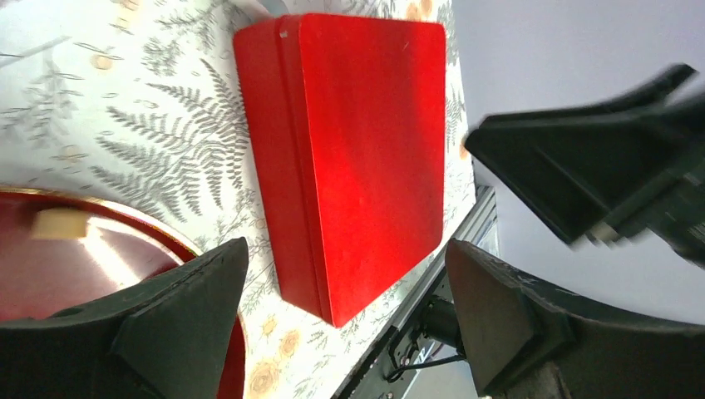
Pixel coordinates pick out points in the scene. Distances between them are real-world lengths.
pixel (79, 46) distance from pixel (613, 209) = 30.0 cm
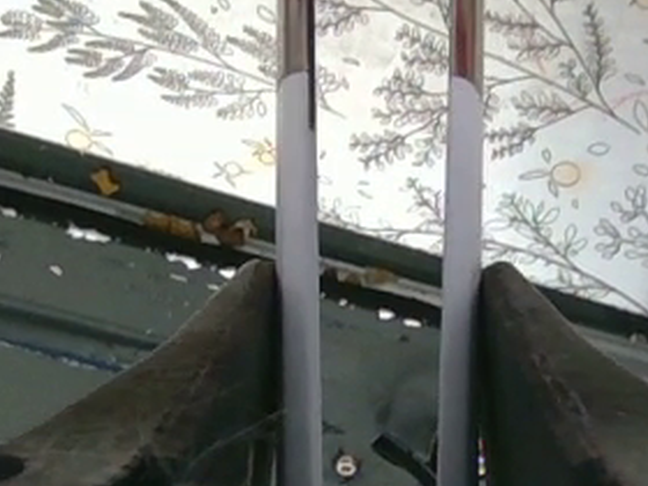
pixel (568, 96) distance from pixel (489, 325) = 20.2 cm
